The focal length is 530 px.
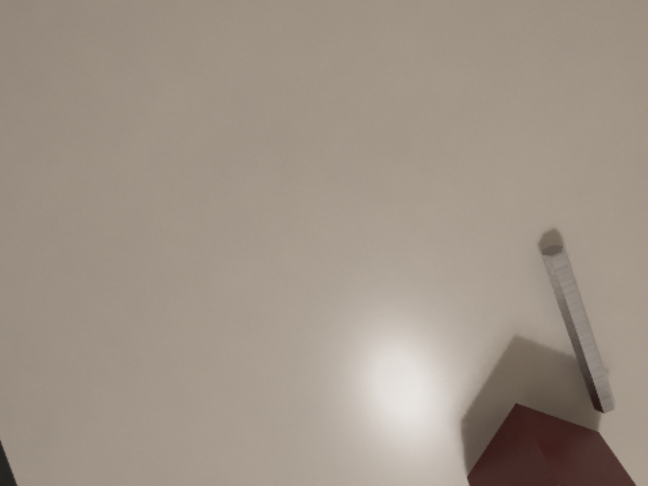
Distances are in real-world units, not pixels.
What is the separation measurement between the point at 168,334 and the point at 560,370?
0.149m

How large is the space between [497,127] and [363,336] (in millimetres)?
87

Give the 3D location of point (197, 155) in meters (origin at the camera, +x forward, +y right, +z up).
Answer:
(0.168, -0.039, 0.027)

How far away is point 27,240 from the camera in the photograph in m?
0.178

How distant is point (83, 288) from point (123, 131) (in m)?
0.056

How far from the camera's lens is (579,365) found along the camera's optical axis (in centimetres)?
19.4

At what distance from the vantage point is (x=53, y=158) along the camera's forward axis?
168mm

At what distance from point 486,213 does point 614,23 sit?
69mm

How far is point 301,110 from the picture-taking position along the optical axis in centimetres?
16.3

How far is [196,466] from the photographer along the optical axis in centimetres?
21.4

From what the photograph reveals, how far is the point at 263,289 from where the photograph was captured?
0.186 m

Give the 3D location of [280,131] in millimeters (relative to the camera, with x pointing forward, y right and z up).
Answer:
(166, -13, 35)

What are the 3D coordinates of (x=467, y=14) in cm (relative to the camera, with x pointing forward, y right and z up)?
(15.3, 4.3, 6.8)

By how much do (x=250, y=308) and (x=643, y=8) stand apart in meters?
0.158

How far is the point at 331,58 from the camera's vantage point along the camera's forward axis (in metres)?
0.158

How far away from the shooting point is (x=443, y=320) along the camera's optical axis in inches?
7.53

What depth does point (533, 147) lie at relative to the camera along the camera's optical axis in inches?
6.61

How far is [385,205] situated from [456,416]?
0.094 m
